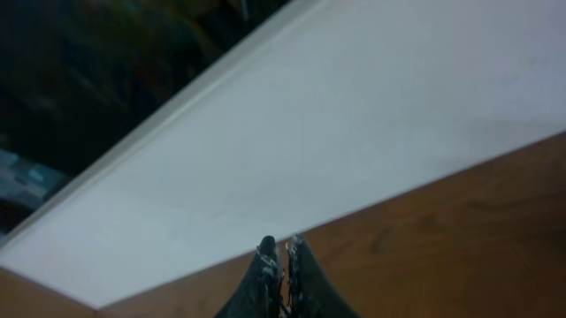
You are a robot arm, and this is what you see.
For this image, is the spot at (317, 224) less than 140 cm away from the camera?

Yes

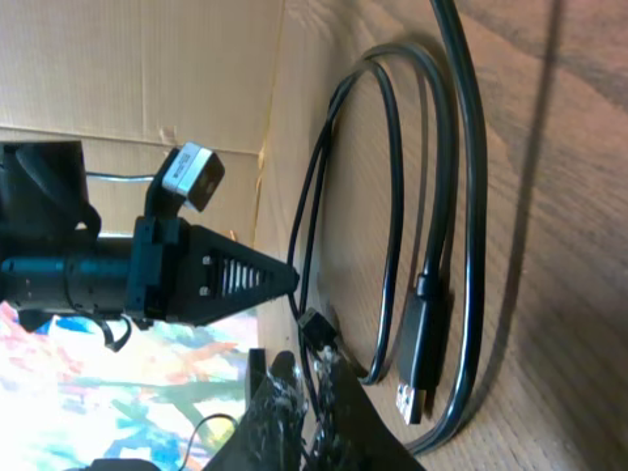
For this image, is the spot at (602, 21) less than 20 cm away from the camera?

Yes

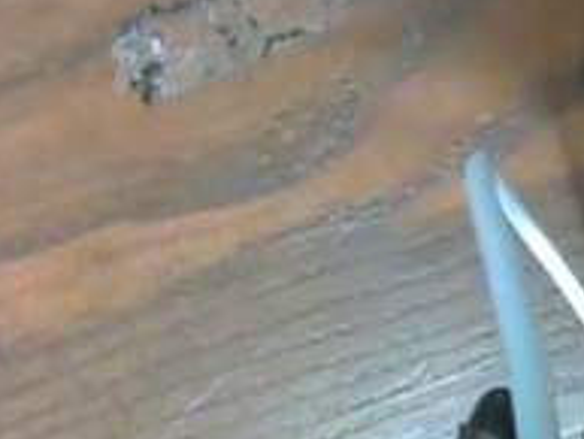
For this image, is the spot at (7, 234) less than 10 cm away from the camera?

No

